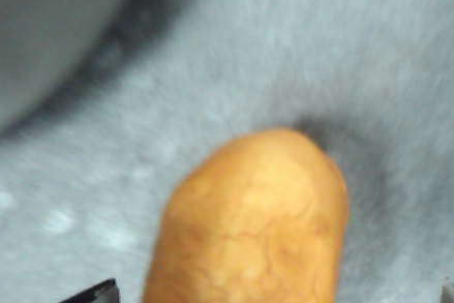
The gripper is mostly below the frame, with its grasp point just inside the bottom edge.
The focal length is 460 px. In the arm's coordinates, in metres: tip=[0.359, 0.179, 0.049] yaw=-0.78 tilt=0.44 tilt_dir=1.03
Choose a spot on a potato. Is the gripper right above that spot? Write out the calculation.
Potato: at (244, 286)
Where the gripper would land: (289, 292)
Offset right in the image: about -0.008 m
Offset up in the image: about 0.004 m
Image right, in the arm's axes = (cos(yaw), sin(yaw)) = (cos(-0.78), sin(-0.78)) = (0.711, -0.703)
Image up, in the arm's axes = (-sin(yaw), cos(yaw)) = (0.703, 0.711)
Move = offset right * image right + offset up * image up = -0.008 * (0.711, -0.703) + 0.004 * (0.703, 0.711) = (-0.003, 0.008) m
New position = tip + move = (0.359, 0.179) + (-0.003, 0.008) = (0.356, 0.187) m
Length of the move = sqrt((-0.003)^2 + 0.008^2) = 0.009 m
Lined up (within 0.02 m)? 0.009 < 0.02, so yes
